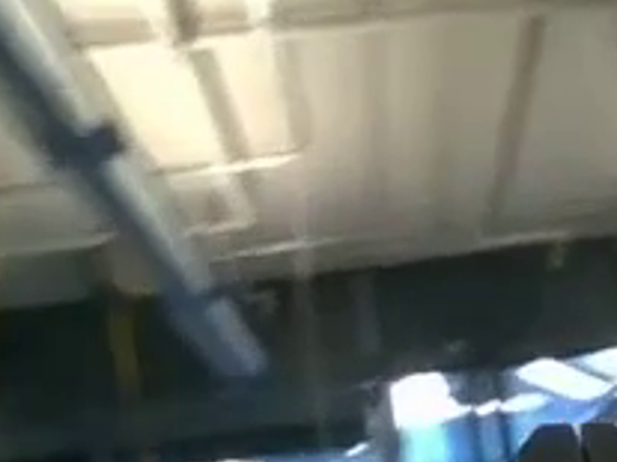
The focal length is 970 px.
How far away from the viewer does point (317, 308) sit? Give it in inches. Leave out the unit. 185.6
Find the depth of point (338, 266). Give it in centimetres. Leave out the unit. 473.6
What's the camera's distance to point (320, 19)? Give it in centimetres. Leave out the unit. 312.8
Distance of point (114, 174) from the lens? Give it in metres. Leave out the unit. 2.510
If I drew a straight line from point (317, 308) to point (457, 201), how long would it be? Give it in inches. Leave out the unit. 36.5
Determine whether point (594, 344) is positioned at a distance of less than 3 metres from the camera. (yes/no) No
